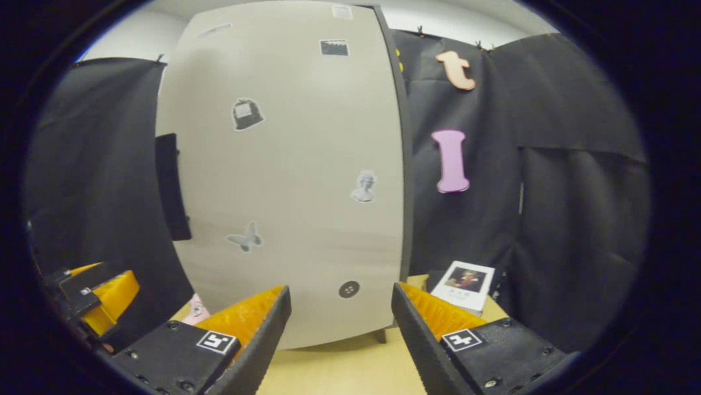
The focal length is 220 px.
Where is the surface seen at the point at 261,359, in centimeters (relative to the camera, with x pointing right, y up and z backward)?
(-4.2, -9.0, -6.8)

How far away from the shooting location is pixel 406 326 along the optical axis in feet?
0.34

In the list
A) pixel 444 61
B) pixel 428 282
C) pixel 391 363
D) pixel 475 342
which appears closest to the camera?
pixel 475 342

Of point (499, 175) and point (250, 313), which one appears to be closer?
point (250, 313)

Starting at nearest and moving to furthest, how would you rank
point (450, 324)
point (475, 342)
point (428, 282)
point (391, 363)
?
1. point (475, 342)
2. point (450, 324)
3. point (391, 363)
4. point (428, 282)

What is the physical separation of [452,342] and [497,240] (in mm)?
1111

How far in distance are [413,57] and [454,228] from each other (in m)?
0.95

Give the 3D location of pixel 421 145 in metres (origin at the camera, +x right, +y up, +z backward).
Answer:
(0.307, 0.255, -0.848)

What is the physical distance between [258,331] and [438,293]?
57.0cm

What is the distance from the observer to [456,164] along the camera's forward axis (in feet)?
2.77

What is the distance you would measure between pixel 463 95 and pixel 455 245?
32.05 inches

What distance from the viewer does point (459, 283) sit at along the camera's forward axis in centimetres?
54.1

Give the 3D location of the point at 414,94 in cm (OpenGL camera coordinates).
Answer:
(29.6, 52.8, -82.4)

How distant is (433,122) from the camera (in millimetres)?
833

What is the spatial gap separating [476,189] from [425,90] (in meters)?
0.56

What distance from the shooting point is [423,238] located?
2.926 ft

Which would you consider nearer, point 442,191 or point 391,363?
point 391,363

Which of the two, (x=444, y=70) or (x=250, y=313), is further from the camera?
(x=444, y=70)

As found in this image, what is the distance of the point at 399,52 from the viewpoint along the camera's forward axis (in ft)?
2.60

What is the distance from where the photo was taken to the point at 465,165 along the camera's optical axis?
2.770 ft

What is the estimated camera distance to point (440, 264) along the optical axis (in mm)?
912

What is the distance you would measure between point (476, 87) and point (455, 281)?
98.8 cm

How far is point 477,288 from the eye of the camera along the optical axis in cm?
49.8
